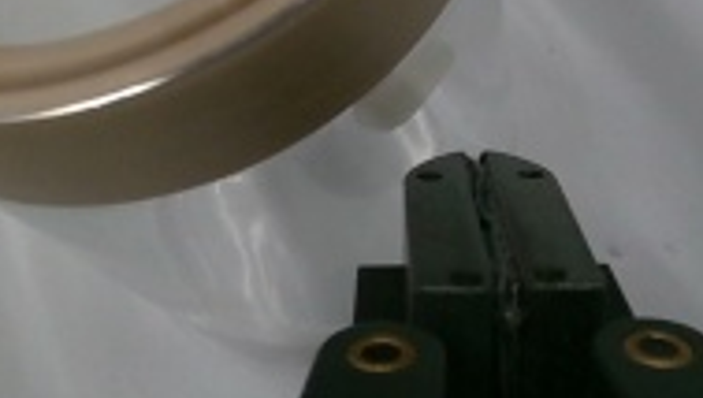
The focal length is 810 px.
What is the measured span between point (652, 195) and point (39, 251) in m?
0.12

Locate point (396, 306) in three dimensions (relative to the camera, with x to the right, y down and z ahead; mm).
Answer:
(5, 11, 87)

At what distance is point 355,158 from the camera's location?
0.16 m

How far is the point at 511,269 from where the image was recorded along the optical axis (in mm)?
80

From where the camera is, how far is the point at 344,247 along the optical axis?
0.508 feet

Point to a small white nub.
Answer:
[411, 98]

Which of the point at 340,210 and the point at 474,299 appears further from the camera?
the point at 340,210

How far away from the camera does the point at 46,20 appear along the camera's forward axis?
19.8cm

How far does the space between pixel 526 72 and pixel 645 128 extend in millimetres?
26

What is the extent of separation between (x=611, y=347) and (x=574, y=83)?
101 millimetres

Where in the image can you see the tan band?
(228, 98)

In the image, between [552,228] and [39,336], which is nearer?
[552,228]

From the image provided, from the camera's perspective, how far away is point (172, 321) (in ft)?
0.52

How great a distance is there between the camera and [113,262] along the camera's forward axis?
6.55 inches

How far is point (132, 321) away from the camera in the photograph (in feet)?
0.53

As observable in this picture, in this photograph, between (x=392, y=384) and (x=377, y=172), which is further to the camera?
(x=377, y=172)

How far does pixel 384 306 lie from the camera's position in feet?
0.28

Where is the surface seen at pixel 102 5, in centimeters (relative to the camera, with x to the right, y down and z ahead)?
(-6.0, -4.7, 19.7)

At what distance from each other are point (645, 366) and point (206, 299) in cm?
10.5
